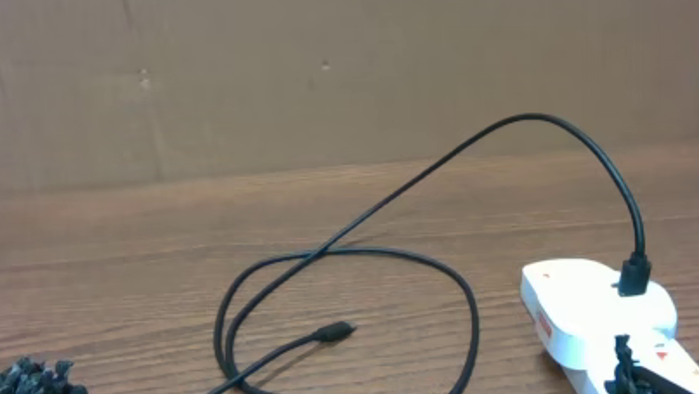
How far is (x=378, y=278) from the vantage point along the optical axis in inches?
17.18

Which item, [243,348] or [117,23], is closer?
[243,348]

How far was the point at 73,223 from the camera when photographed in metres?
0.56

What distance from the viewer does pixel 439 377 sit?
1.123 ft

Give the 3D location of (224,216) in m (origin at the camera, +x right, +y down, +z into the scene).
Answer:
(-0.121, 0.018, 0.545)

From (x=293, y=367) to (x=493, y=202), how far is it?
0.27m

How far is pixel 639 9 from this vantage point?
0.58 meters

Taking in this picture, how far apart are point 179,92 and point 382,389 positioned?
1.303 feet

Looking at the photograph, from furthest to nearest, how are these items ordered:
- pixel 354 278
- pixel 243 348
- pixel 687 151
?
pixel 687 151 > pixel 354 278 > pixel 243 348

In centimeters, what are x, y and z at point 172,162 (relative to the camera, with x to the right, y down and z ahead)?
(-19.8, -3.9, 62.6)

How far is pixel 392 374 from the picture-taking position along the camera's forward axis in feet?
1.14

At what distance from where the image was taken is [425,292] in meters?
0.42

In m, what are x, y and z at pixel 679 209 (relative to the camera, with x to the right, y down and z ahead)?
(0.292, 0.011, 0.502)

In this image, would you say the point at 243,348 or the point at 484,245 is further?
the point at 484,245

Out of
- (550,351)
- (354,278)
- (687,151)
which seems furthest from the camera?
(687,151)

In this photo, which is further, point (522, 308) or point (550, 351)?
point (522, 308)

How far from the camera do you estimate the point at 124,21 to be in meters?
0.56

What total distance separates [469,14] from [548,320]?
0.36 m

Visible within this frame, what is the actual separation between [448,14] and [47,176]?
1.553 ft

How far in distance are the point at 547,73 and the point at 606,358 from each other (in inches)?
14.98

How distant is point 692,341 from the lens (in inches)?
13.97

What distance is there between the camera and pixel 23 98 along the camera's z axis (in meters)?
0.59

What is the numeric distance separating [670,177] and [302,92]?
381 mm
